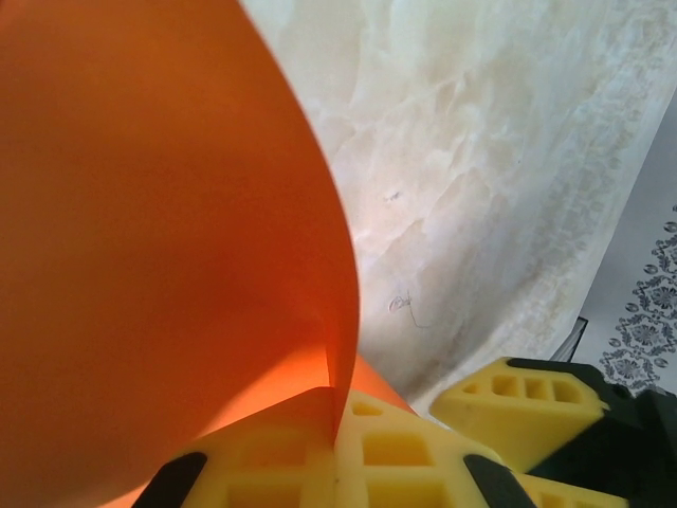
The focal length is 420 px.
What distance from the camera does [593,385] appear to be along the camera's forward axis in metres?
0.153

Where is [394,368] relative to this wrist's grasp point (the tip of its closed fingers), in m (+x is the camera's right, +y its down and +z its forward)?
(0.024, 0.009, 0.069)

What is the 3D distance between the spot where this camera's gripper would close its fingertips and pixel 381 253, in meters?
0.048

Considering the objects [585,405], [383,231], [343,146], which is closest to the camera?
[343,146]

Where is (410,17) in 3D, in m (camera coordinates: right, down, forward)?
(0.018, -0.055, 0.094)

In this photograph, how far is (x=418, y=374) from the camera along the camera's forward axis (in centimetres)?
18.3

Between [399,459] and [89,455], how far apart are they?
0.059m

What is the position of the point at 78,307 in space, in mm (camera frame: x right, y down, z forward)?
(-42, 8, 68)

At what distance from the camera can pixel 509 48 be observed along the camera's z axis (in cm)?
13.2

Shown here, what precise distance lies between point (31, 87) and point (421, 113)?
0.285 feet

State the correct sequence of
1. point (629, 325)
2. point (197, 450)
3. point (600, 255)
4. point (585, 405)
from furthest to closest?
point (629, 325), point (600, 255), point (585, 405), point (197, 450)

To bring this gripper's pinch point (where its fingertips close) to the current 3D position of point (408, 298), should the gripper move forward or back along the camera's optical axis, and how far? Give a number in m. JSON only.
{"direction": "forward", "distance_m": 0.054}

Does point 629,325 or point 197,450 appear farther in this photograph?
point 629,325

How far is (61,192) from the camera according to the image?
2.37 inches

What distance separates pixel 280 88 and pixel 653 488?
0.174 m

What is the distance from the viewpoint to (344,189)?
0.100 metres

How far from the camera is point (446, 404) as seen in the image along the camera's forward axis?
16.3cm

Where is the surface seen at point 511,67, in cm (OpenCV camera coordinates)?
(6.0, -6.4, 13.8)

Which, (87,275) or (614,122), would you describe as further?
(614,122)

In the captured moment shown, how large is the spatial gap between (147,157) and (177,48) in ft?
0.056

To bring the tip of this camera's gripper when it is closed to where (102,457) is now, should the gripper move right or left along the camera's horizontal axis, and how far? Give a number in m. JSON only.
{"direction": "left", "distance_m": 0.046}

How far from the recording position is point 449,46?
10.8 cm

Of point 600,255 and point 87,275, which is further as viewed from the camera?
point 600,255

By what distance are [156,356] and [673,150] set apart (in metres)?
0.619

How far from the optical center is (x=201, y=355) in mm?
88

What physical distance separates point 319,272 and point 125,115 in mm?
55

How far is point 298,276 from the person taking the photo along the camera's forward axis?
9.8 centimetres
